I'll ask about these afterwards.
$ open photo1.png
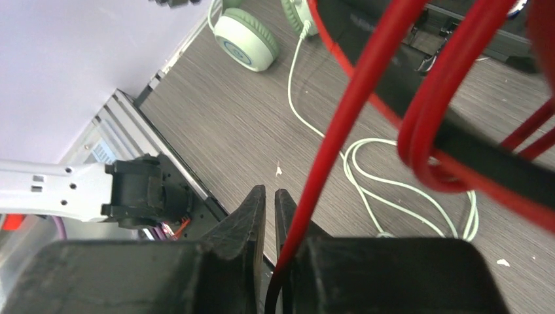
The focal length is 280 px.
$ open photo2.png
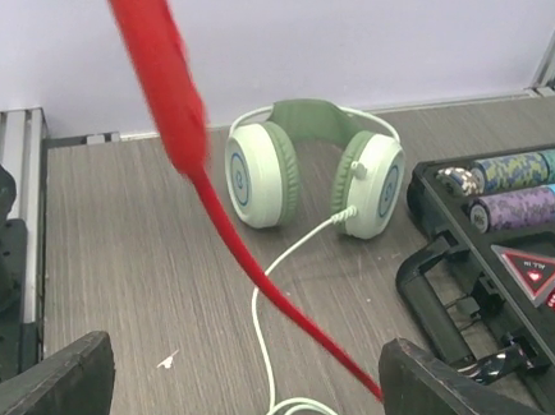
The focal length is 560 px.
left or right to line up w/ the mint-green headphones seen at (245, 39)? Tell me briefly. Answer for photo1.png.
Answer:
Hmm, left.
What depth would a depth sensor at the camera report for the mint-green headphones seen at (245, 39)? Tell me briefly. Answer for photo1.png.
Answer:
It's 39.0 centimetres away.
